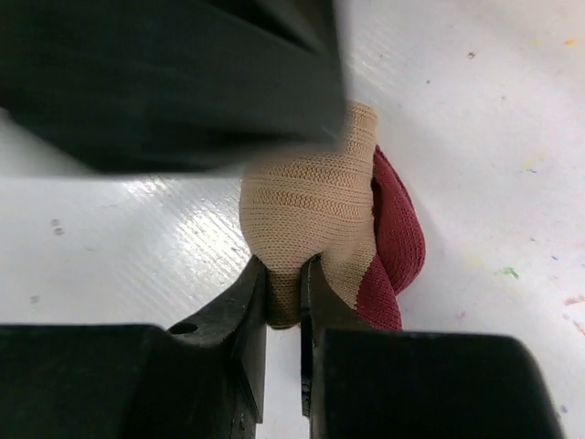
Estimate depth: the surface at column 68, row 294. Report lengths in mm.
Approx. 185 millimeters.

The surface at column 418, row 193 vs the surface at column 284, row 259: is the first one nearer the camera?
No.

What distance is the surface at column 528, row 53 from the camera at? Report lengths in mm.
Approx. 162 millimeters.

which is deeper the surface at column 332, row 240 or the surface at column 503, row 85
The surface at column 503, row 85.

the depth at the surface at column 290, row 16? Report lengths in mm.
Approx. 68 millimeters.

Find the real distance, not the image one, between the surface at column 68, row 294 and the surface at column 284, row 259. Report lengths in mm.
Approx. 135 millimeters.

